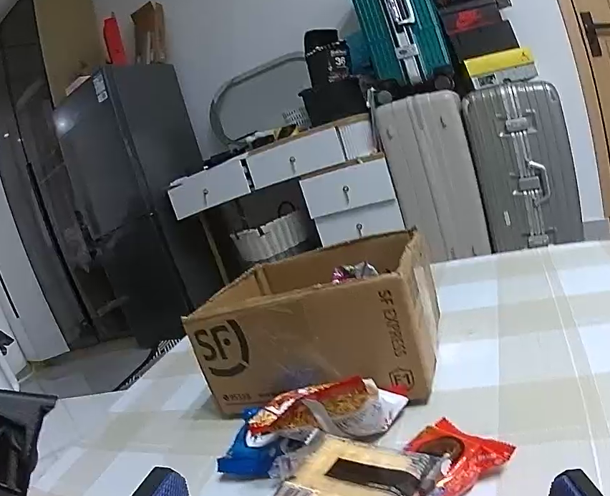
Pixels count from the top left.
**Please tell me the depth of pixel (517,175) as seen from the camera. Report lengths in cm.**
139.3cm

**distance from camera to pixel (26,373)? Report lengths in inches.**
118.5in

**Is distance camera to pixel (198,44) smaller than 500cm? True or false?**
true

